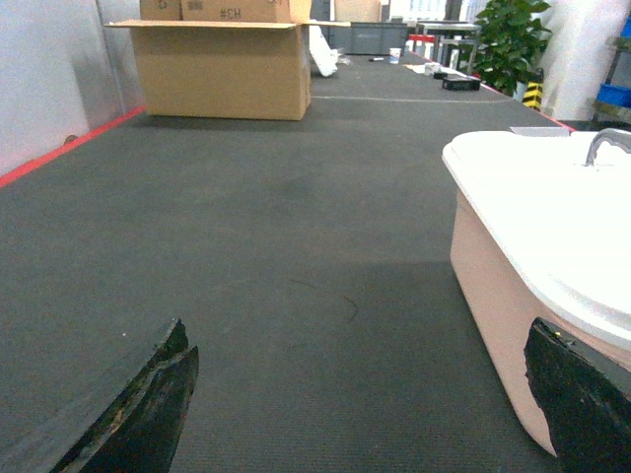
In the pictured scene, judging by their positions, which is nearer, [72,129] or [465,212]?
[465,212]

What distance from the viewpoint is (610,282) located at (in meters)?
0.226

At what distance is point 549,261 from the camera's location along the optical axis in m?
0.240

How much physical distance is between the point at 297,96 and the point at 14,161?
68.1cm

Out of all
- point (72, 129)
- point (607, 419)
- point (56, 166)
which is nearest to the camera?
point (607, 419)

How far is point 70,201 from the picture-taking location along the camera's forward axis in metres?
0.674

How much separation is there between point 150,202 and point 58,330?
31.4cm

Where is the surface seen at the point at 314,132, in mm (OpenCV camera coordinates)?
(-28, -299, 1049)

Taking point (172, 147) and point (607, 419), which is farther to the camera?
point (172, 147)

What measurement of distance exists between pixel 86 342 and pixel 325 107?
43.59 inches

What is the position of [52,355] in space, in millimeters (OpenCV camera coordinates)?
(-259, 105, 376)

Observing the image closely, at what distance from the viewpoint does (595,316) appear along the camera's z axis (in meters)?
0.203

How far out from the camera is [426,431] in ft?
1.030

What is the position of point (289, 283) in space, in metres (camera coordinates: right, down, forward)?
(-0.042, 0.045, 0.478)

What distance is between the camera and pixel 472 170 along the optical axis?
36.2cm

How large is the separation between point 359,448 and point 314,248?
0.293m

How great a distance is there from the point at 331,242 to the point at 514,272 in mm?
301

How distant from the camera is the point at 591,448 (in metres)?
0.079

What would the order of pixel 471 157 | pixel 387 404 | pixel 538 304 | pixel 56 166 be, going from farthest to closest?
1. pixel 56 166
2. pixel 471 157
3. pixel 387 404
4. pixel 538 304

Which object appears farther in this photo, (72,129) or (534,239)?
(72,129)

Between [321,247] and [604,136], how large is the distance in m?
0.338

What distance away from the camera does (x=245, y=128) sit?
107.5 cm

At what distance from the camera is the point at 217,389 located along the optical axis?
1.129ft
